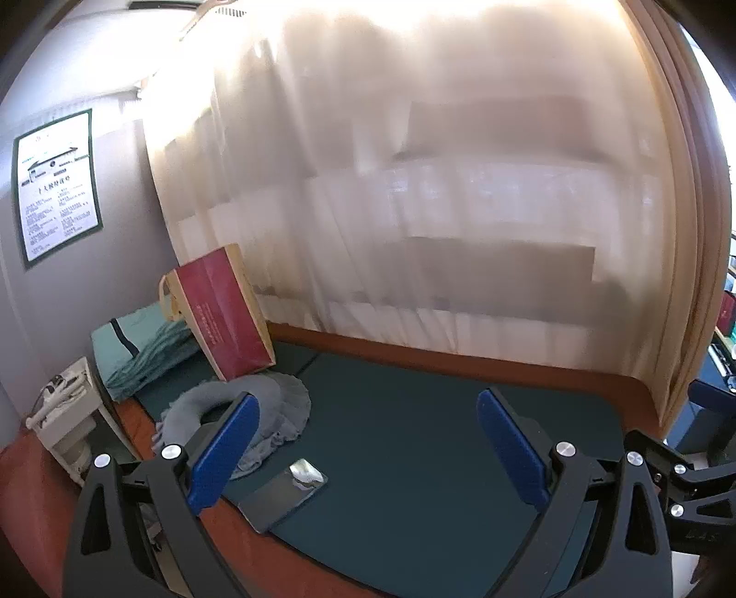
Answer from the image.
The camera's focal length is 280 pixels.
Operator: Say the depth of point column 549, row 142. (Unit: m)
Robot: 0.375 meters
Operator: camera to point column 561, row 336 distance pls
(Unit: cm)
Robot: 55.7 centimeters
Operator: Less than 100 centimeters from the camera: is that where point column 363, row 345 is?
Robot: yes
